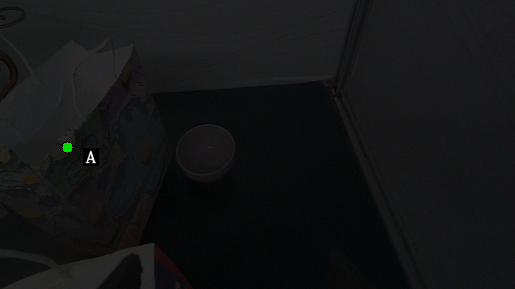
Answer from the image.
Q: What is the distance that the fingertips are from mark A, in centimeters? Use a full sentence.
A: Right now, mark A is 27.7cm from the gripper tips.
